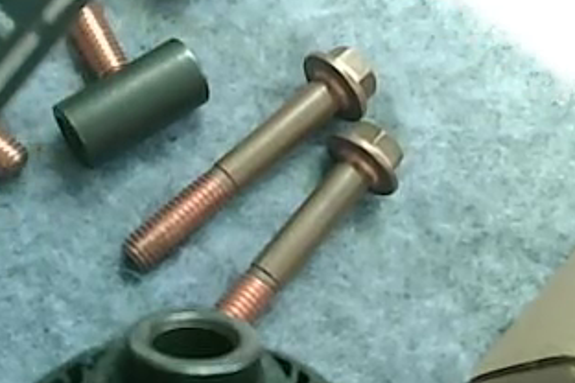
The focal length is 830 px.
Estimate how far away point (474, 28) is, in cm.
22.9
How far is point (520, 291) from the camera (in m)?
0.21
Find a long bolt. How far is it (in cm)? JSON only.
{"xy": [341, 78], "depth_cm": 20.1}
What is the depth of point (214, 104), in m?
0.21
